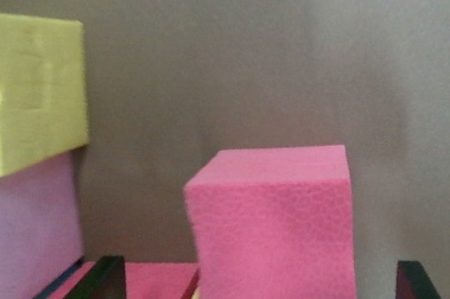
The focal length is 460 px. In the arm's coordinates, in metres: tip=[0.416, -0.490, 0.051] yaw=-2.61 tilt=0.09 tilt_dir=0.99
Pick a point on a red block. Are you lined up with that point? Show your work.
Red block: at (273, 241)
Where the gripper would land: (262, 284)
Error right in the picture: about 0.004 m
Error up in the picture: about 0.017 m
Picture right, in the arm's axes = (cos(yaw), sin(yaw)) = (cos(-2.61), sin(-2.61)) = (-0.862, -0.507)
Picture up, in the arm's axes = (-sin(yaw), cos(yaw)) = (0.507, -0.862)
Move = error right * picture right + error up * picture up = 0.004 * (-0.862, -0.507) + 0.017 * (0.507, -0.862) = (0.005, -0.017) m
Goal = tip + move = (0.416, -0.490) + (0.005, -0.017) = (0.421, -0.507) m
Distance to move = sqrt(0.005^2 + (-0.017)^2) = 0.018 m
Lined up (within 0.02 m)? 0.018 < 0.02, so yes
